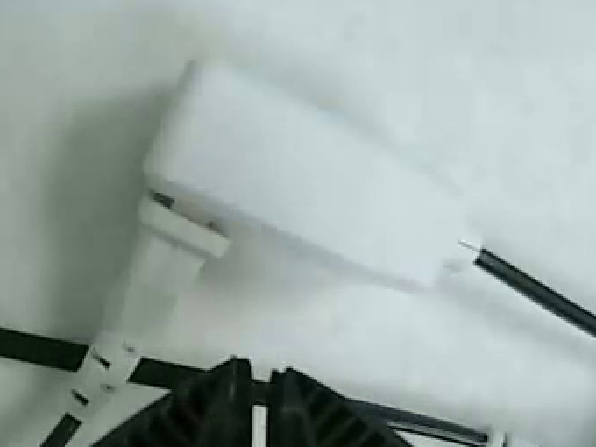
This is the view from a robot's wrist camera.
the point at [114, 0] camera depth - 6 inches
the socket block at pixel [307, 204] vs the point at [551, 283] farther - the point at [551, 283]
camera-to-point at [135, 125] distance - 6 inches
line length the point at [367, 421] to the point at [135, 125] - 3 inches
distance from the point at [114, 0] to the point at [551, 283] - 4 inches
